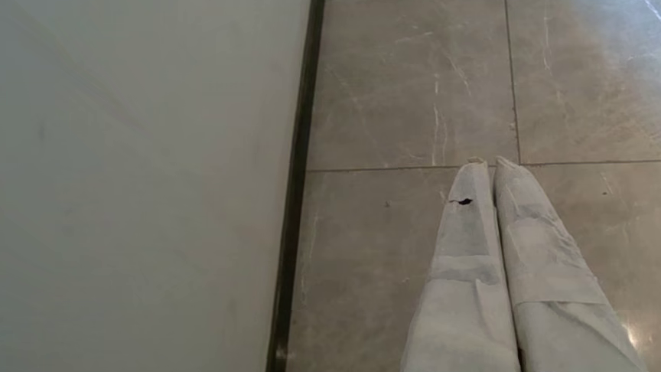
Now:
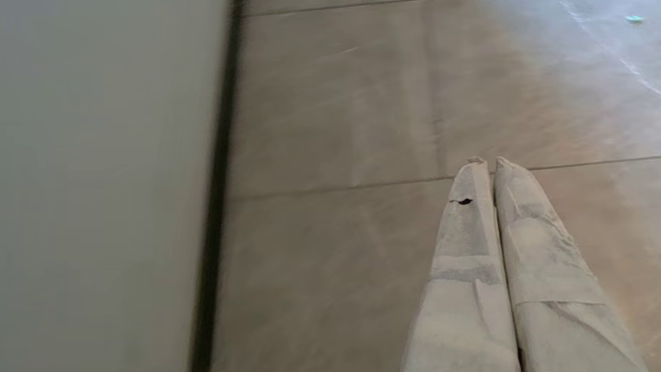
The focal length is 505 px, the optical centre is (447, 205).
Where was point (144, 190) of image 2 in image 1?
[246, 154]
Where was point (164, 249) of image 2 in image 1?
[258, 213]
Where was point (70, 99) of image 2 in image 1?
[197, 58]
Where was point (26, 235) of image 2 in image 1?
[162, 183]
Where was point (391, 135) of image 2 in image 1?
[469, 119]
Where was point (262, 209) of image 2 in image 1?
[341, 183]
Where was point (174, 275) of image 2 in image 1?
[264, 239]
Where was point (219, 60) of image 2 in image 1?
[304, 35]
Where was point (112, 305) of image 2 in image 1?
[219, 259]
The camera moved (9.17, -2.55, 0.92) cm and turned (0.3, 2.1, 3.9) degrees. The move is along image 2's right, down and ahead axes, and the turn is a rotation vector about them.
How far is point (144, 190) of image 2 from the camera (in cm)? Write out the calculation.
Same point in image 1: (246, 154)
Lens distortion: small
Without the rotation = (246, 154) rotated by (-0.3, -2.1, -3.9) degrees = (221, 171)
Parallax in x = 221 - 144 = 77 px
Pixels from centre = 221 - 447 = -226 px
Depth = (focal length * move right - pixels from centre * move ahead) / parallax = (505 * 9.17 - (-226) * 0.92) / 77 = (4630.85 - (-207.92)) / 77 = 4838.77 / 77 = 62.8 cm
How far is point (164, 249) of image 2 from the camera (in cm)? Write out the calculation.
Same point in image 1: (258, 213)
Lens distortion: small
Without the rotation = (258, 213) rotated by (-0.3, -2.1, -3.9) degrees = (238, 229)
Parallax in x = 238 - 164 = 74 px
Pixels from centre = 238 - 447 = -209 px
Depth = (focal length * move right - pixels from centre * move ahead) / parallax = (505 * 9.17 - (-209) * 0.92) / 74 = (4630.85 - (-192.28)) / 74 = 4823.13 / 74 = 65.2 cm
